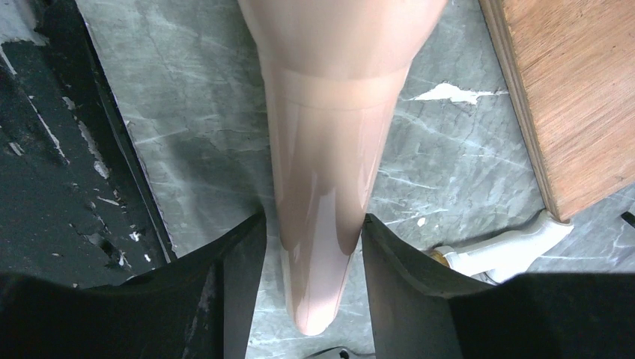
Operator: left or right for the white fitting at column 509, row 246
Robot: right
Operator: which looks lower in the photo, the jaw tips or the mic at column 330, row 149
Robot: the jaw tips
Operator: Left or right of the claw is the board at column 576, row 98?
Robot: right
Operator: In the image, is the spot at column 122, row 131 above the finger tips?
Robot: yes
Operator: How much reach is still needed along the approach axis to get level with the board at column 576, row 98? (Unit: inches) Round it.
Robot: ~1 in
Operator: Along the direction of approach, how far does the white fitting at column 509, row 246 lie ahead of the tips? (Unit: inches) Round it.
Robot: ~1 in
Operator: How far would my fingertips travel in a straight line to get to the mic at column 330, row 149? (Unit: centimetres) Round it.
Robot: ~6 cm
